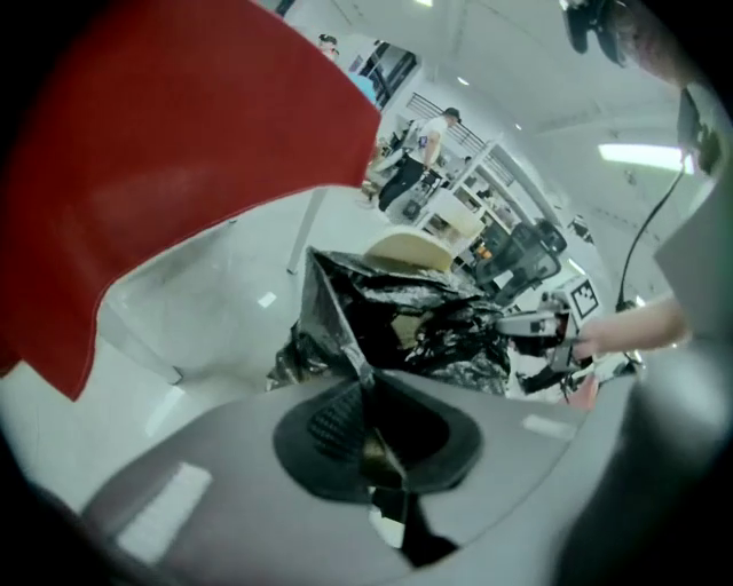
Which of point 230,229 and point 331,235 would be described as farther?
point 331,235

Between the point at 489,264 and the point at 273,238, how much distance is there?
178.5cm

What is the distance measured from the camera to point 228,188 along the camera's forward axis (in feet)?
0.671

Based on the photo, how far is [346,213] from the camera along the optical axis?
5.743ft

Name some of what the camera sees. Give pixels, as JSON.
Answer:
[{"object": "bag", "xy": [343, 333]}]

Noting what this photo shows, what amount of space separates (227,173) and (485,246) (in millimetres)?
2769

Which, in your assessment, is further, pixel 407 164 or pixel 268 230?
pixel 407 164

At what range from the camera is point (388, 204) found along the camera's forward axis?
2146 millimetres

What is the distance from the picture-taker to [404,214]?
10.531ft

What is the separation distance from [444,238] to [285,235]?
2.640m

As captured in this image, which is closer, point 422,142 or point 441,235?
point 422,142

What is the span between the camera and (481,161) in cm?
197.9

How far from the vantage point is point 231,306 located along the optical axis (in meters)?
0.610

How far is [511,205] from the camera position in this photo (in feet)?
7.873

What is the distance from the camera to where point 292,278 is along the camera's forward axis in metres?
0.868

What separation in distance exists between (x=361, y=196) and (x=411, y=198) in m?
1.363

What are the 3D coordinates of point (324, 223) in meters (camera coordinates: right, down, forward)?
(-0.363, -0.543, 1.389)

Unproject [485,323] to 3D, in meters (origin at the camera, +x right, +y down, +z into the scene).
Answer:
(0.210, 0.064, 0.271)
